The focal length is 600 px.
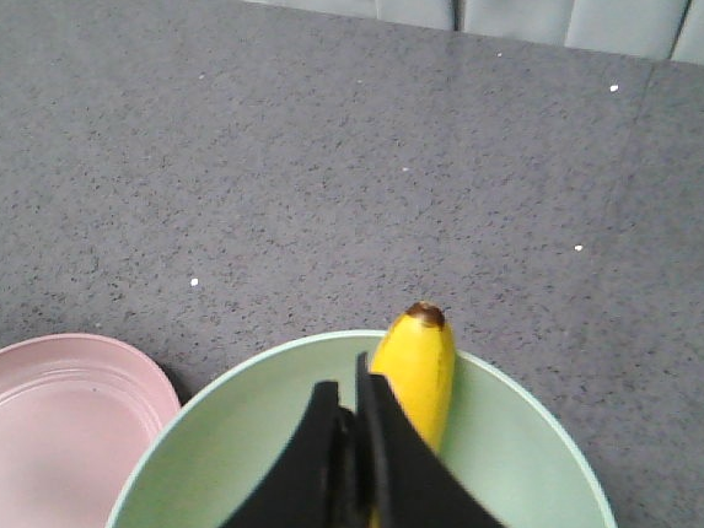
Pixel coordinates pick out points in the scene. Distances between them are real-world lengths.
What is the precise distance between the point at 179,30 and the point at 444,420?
577mm

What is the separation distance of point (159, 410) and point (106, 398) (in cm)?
4.5

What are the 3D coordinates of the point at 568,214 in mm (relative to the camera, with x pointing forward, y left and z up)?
(448, -158, 36)

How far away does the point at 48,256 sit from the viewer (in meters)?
0.481

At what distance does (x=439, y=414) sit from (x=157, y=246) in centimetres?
30.0

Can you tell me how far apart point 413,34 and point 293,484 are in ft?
1.969

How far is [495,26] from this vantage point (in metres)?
0.587

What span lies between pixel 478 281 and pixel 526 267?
35 millimetres

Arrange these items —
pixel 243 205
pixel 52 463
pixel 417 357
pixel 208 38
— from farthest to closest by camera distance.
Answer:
pixel 208 38 > pixel 243 205 > pixel 52 463 > pixel 417 357

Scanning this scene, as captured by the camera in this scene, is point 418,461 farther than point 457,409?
No

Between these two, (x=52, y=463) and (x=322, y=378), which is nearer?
(x=322, y=378)

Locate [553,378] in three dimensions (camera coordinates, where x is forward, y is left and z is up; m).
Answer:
(0.368, -0.121, -0.069)

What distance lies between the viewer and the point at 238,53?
632 mm

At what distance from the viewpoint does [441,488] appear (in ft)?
0.252

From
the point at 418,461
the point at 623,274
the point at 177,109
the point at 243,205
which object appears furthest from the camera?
the point at 177,109

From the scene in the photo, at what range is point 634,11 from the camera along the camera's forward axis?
519 millimetres

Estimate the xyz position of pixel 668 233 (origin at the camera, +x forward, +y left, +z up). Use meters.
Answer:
(0.426, -0.219, 0.021)

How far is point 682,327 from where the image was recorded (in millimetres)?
381

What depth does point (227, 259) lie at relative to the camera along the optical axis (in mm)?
457

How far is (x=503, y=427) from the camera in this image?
0.279 meters

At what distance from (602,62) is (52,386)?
20.43 inches

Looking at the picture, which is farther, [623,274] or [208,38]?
[208,38]

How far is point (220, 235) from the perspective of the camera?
47.4 centimetres
